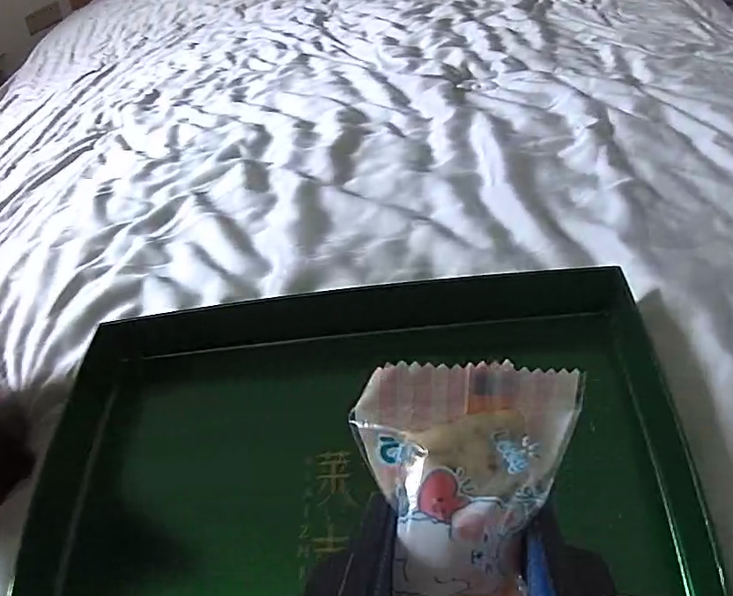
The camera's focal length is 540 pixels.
The depth of the small pink-and-white wrapped candy at (465, 474) is 9.8 centimeters.
The depth of the green tray at (192, 474) is 24.4 centimeters.
The depth of the point at (285, 461) is 24.1 centimeters.
The depth of the point at (710, 331) is 23.2 centimeters.
The depth of the point at (181, 525) is 22.5 centimeters.
The depth of the point at (187, 480) is 24.2 centimeters.
The point at (275, 3) sits 95.1 centimeters from the camera.
The point at (715, 197) has a depth from the camera of 32.0 centimeters.
